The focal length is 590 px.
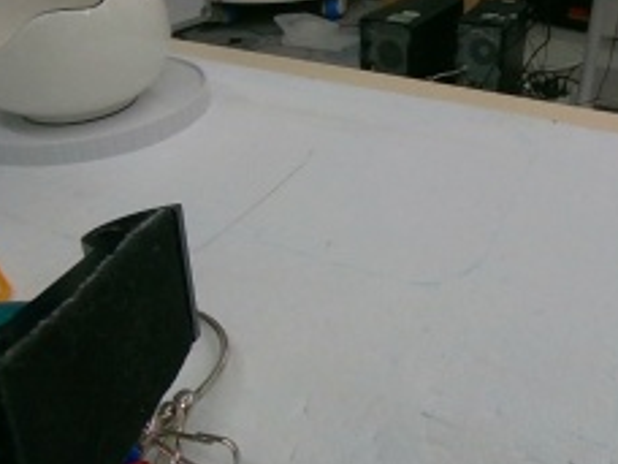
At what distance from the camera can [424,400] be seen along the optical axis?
0.217 meters

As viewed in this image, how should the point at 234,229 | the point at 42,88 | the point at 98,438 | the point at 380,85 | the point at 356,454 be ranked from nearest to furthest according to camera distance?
the point at 98,438 → the point at 356,454 → the point at 234,229 → the point at 42,88 → the point at 380,85

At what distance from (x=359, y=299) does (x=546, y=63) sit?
2177 mm

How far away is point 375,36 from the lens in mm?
1625

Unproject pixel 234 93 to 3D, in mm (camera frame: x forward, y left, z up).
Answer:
(469, 56, 108)

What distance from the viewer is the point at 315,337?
0.249 m

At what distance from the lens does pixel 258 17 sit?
2.879 m

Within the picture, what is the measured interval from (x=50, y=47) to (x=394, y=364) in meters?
0.266

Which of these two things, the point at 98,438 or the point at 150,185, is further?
the point at 150,185

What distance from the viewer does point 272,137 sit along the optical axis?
0.403m

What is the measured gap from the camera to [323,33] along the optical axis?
103.96 inches

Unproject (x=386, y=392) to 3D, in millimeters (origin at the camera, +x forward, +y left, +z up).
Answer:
(222, -30, -60)

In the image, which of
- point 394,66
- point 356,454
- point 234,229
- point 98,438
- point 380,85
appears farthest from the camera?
point 394,66

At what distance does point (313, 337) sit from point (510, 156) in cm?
18.7

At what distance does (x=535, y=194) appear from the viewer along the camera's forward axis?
12.50 inches

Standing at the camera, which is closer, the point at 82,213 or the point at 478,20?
the point at 82,213

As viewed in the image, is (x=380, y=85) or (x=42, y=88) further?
(x=380, y=85)

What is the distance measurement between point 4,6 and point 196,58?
152mm

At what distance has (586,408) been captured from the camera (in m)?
0.204

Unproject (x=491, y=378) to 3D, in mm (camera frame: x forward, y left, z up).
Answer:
(221, -70, -56)

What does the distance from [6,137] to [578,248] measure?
0.349 meters

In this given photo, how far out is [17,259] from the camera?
0.314 m
